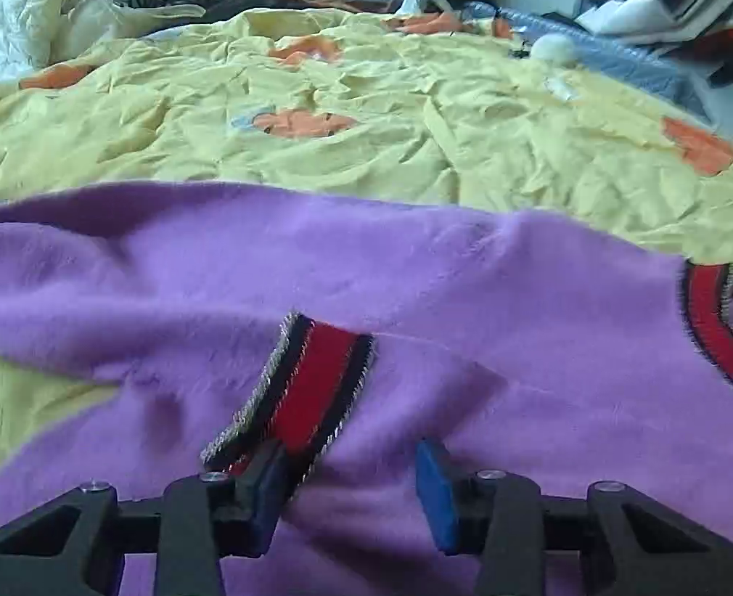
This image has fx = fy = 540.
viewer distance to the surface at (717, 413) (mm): 184
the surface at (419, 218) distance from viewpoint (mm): 260
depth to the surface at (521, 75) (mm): 557
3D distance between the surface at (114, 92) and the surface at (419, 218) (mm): 329
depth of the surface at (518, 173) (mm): 345
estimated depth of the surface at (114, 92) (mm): 421
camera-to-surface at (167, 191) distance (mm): 268
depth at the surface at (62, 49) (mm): 589
